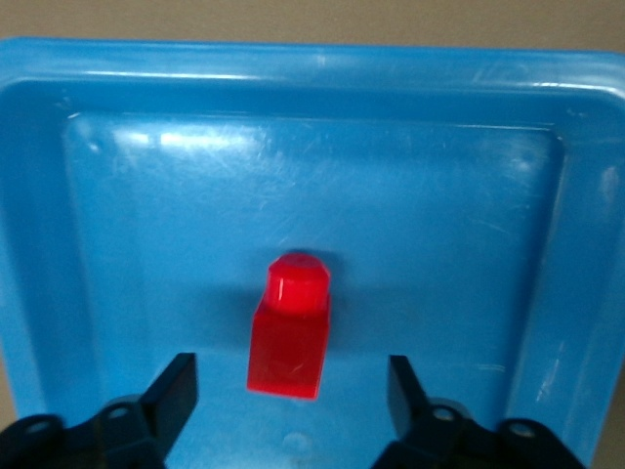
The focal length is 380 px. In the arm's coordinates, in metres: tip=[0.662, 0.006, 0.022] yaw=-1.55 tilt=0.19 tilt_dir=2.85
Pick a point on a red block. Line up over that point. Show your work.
Red block: pixel (290, 337)
Where the gripper would land: (291, 381)
Error right in the image ≈ 0.000 m
Error up in the image ≈ 0.024 m
Image right, in the arm's axes = (cos(yaw), sin(yaw)) = (cos(-1.55), sin(-1.55)) = (0.021, -1.000)
Image up, in the arm's axes = (-sin(yaw), cos(yaw)) = (1.000, 0.021)
Move = error right × image right + error up × image up = 0.000 × (0.021, -1.000) + 0.024 × (1.000, 0.021) = (0.024, 0.001) m
Goal = tip + move = (0.662, 0.006) + (0.024, 0.001) = (0.686, 0.007) m
Distance to move = √(0.024² + 0.001²) = 0.024 m
Lined up before moving (within 0.02 m)? 0.024 ≥ 0.02, so no
